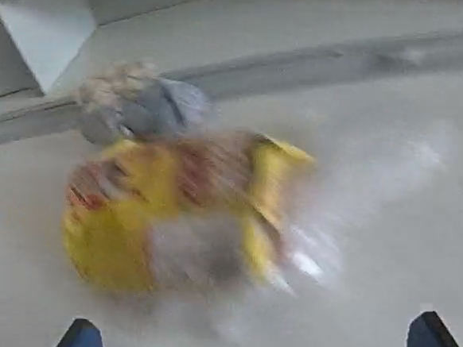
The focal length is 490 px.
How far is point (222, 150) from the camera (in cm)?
19.2
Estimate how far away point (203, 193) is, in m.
0.189
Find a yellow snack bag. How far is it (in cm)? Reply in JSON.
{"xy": [190, 213], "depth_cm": 19.0}
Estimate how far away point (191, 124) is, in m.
0.324
